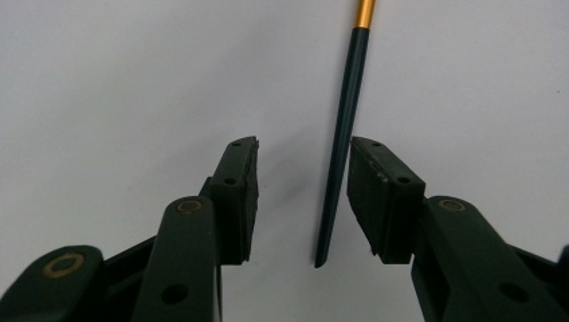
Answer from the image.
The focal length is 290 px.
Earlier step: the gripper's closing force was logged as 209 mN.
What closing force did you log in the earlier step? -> 209 mN
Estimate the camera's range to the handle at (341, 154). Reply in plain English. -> The camera is 132 millimetres from the handle at (341, 154).
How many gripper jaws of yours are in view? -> Two
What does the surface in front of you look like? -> Plain, pale grey-white
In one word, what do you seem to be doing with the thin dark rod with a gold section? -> Grasping
